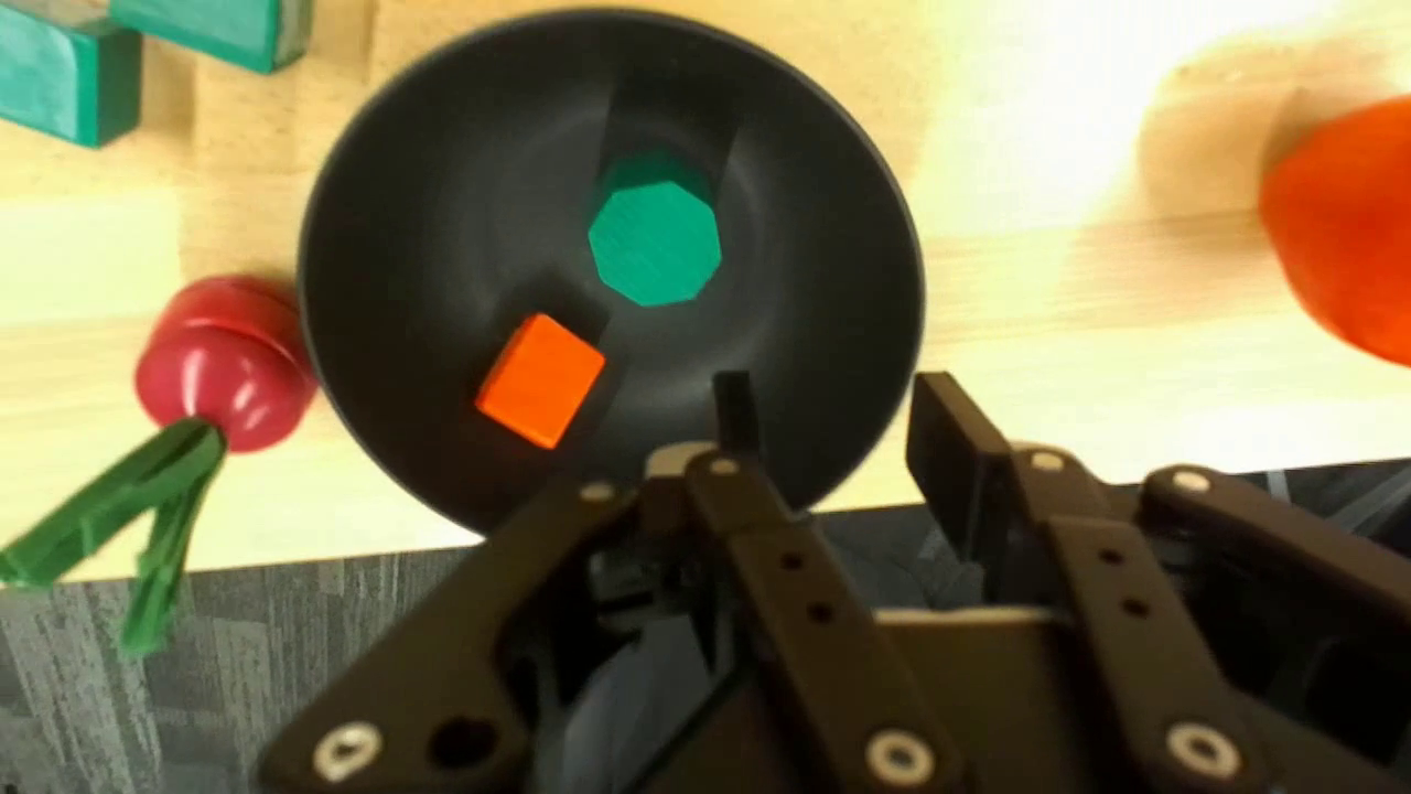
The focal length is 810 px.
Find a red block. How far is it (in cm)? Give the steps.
Position in the image: (540, 379)
Edges: (509, 430), (570, 331)
Size in the image = sqrt((570 - 509)^2 + (430 - 331)^2) = 116 px
True size ≈ 3.9 cm
Depth = focal length * true size / size in the image = 810 * 3.9 / 116 = 27.2 cm
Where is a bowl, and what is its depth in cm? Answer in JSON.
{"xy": [810, 298], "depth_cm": 26.8}
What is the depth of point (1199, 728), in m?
0.07
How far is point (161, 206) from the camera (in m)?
0.26
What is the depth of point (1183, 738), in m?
0.07
